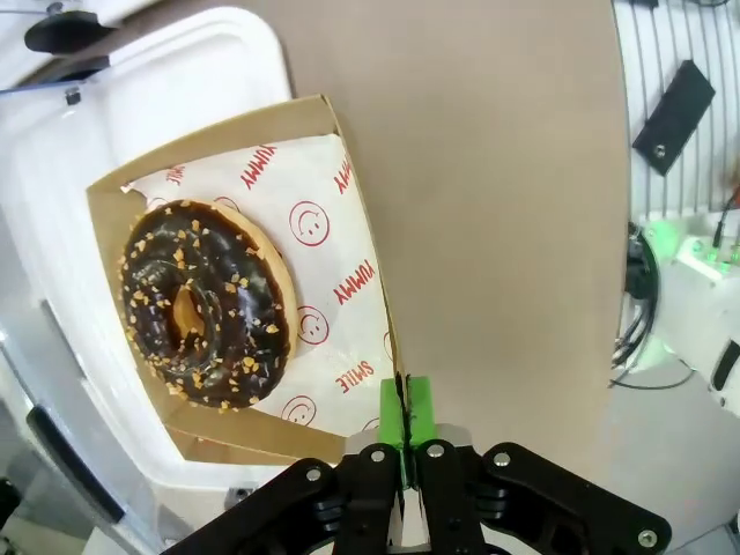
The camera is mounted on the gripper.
**Question:** Tell me how far it is between the spot at x=325, y=519 and the spot at x=374, y=217. (in m) Digits only.
**Answer:** 0.247

**Question:** the depth at the spot at x=616, y=179 in m? Digits only.
**Answer:** 0.293

**Question:** What depth would a depth sensor at the camera report for the spot at x=374, y=217 in m? Digits only.
**Answer:** 0.317

**Question:** From the spot at x=616, y=179, how far is the spot at x=367, y=396 in m? Digits only.
**Answer:** 0.272

**Question:** I want to know how far the spot at x=682, y=263 is from the spot at x=397, y=458. (in m) Digits only.
**Answer:** 0.518

**Question:** How far back from the lens is the spot at x=468, y=127 in m? Digits only.
**Answer:** 0.285

